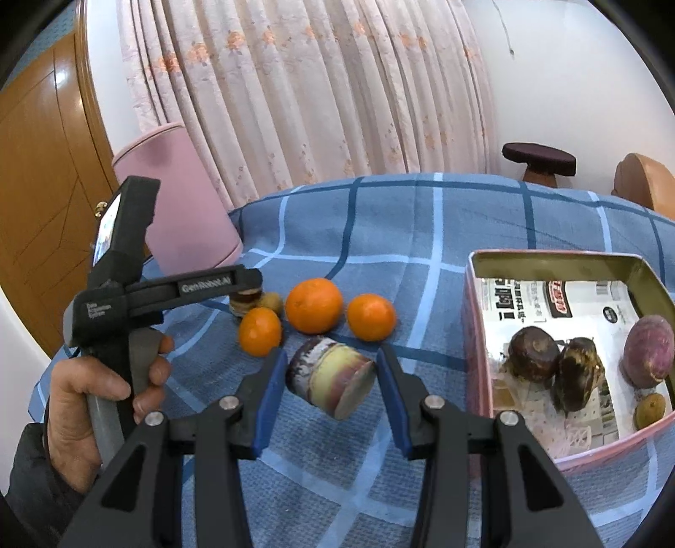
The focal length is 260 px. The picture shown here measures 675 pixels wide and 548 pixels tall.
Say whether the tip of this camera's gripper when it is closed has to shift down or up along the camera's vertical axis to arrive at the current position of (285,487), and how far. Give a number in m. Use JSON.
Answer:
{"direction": "down", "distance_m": 0.076}

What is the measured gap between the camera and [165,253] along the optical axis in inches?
12.03

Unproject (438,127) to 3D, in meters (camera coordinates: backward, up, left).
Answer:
(-1.311, 1.033, -0.697)

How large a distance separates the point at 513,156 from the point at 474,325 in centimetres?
192.3

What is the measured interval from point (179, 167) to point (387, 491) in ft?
1.248

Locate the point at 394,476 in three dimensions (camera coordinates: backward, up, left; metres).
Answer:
(-0.107, -0.099, -0.034)

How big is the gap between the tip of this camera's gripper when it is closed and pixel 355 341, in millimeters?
65

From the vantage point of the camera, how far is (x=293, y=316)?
0.199 m

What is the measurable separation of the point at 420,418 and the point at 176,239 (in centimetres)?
34.1

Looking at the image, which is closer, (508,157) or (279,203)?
(279,203)

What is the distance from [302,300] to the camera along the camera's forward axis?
0.642 feet

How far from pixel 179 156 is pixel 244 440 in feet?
1.107

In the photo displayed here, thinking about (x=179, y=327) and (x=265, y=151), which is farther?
(x=265, y=151)

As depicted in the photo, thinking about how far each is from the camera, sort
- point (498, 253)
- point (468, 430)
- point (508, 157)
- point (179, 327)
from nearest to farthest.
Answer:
point (468, 430), point (498, 253), point (179, 327), point (508, 157)

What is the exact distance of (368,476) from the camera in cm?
11.0

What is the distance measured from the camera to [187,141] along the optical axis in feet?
0.892

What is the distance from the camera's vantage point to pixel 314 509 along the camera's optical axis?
10.0cm

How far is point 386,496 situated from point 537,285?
0.628 feet

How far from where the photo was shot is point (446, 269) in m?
0.226

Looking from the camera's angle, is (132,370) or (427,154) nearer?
(132,370)

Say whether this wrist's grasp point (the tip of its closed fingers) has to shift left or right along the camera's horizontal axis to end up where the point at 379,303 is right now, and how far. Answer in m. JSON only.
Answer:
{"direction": "right", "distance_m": 0.034}

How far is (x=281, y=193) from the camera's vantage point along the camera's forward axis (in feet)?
1.237

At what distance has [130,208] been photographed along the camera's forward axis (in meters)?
0.124

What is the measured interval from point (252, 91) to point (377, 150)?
701mm

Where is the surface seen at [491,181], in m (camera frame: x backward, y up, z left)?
(-0.232, 0.121, -0.182)

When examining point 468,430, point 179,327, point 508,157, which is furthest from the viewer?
point 508,157

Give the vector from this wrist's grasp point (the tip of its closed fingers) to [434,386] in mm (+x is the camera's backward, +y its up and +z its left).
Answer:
(-13, -24, -64)
